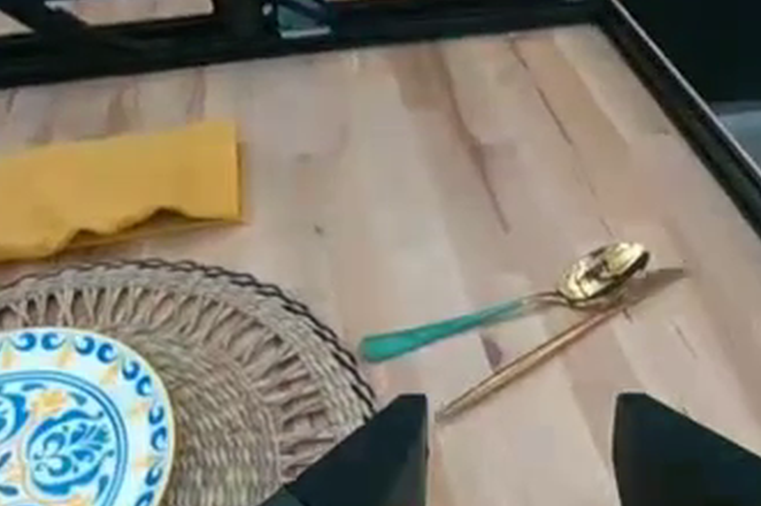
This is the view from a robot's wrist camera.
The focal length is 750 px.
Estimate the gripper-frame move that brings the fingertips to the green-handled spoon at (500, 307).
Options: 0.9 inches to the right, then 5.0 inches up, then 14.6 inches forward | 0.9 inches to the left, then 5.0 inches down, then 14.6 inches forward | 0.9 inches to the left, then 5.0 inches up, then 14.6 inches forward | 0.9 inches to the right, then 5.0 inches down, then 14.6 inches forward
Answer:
0.9 inches to the right, then 5.0 inches down, then 14.6 inches forward
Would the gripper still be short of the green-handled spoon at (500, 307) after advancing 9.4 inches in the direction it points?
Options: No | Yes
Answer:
Yes
